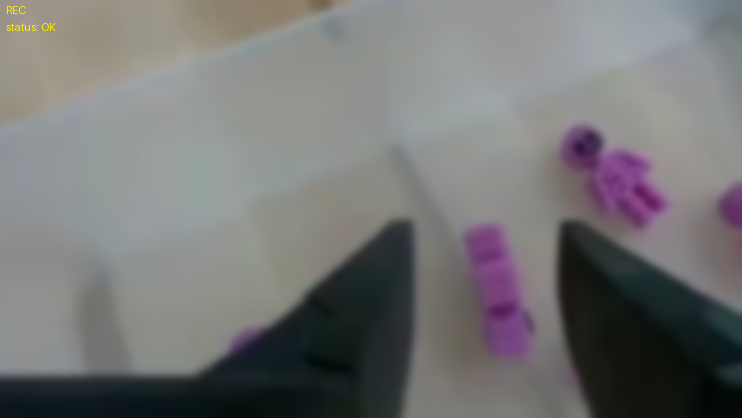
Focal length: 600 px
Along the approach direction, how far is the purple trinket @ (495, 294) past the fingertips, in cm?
3.9 cm.
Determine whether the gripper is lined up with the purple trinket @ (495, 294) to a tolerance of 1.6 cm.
nope
